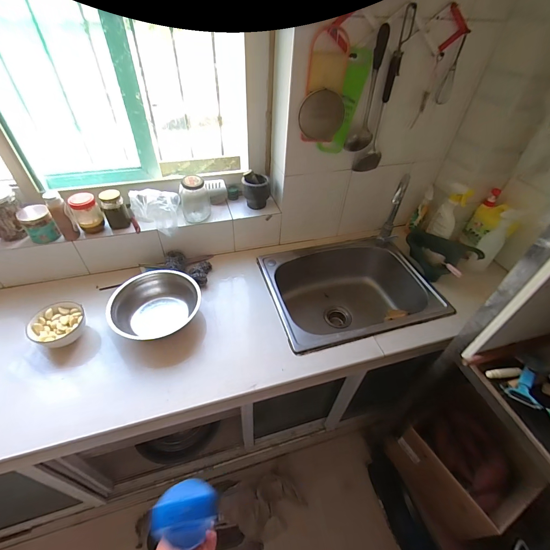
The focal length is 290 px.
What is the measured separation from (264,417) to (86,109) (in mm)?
1336

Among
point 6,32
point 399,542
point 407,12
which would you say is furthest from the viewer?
point 399,542

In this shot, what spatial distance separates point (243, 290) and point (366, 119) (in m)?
0.664

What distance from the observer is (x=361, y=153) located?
100.5cm

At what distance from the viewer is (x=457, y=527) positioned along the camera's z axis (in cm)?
90.0

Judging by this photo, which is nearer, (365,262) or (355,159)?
(355,159)

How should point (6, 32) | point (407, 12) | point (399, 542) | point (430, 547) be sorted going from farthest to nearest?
point (399, 542) → point (430, 547) → point (6, 32) → point (407, 12)

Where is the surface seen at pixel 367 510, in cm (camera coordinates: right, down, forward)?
(45.6, 115.8, 144.9)

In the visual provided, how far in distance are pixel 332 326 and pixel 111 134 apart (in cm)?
111.9

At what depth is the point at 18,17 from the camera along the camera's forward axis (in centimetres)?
87.0

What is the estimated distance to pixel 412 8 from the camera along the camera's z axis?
73.2 cm

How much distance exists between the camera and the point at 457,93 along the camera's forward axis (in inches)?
39.60

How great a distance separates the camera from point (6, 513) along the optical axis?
1178 millimetres

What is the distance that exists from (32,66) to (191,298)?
0.893 metres

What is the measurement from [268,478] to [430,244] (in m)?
1.203

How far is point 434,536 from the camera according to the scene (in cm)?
101.9

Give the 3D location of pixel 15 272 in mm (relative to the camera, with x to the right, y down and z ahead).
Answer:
(-847, -7, 960)

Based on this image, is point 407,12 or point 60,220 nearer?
point 407,12

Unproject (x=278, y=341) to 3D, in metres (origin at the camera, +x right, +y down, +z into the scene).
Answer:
(0.011, 0.198, 0.872)

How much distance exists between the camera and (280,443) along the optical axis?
4.169 feet

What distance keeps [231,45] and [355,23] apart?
19.55 inches

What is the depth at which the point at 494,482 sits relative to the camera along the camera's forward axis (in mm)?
961
